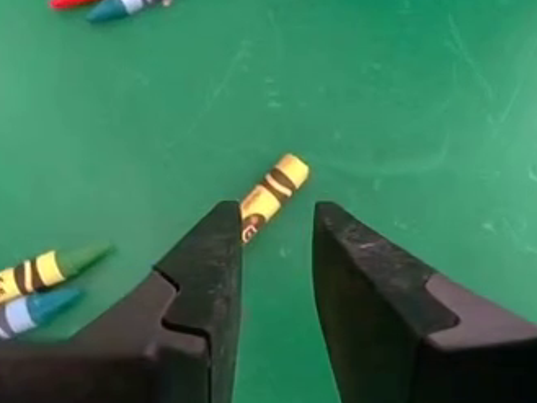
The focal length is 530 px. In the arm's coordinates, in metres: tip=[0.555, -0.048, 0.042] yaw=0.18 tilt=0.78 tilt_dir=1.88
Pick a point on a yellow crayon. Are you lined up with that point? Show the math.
Yellow crayon: at (275, 188)
Going straight down, the gripper lands at: (291, 263)
Gap right in the picture ≈ -0.004 m
Gap up in the picture ≈ 0.019 m
Picture right, in the arm's axes = (cos(yaw), sin(yaw)) = (cos(0.18), sin(0.18)) = (0.984, 0.179)
Picture up, in the arm's axes = (-sin(yaw), cos(yaw)) = (-0.179, 0.984)
Move = gap right × picture right + gap up × picture up = -0.004 × (0.984, 0.179) + 0.019 × (-0.179, 0.984) = (-0.007, 0.018) m
New position = tip + move = (0.555, -0.048) + (-0.007, 0.018) = (0.548, -0.030) m
Distance to move = √((-0.007)² + 0.018²) = 0.019 m
Lined up (within 0.02 m)? 0.019 < 0.02, so yes
